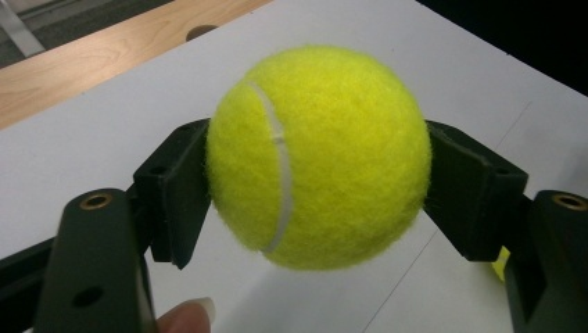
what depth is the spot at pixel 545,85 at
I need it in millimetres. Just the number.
345

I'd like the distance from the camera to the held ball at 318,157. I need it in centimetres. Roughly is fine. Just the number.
6

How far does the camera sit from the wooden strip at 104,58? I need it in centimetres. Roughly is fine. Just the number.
32

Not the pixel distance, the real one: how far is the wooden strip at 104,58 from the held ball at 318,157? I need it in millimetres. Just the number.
357

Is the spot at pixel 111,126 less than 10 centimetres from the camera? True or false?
false

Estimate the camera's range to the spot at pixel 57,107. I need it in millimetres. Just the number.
259

